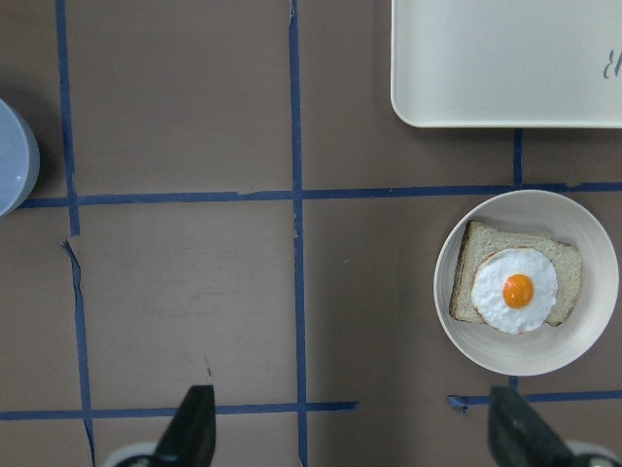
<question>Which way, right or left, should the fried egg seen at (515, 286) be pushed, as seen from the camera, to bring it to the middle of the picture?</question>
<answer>Left</answer>
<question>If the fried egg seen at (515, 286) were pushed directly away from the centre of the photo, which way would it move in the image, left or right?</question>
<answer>Right</answer>
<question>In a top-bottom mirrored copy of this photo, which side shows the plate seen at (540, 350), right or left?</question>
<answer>Right</answer>
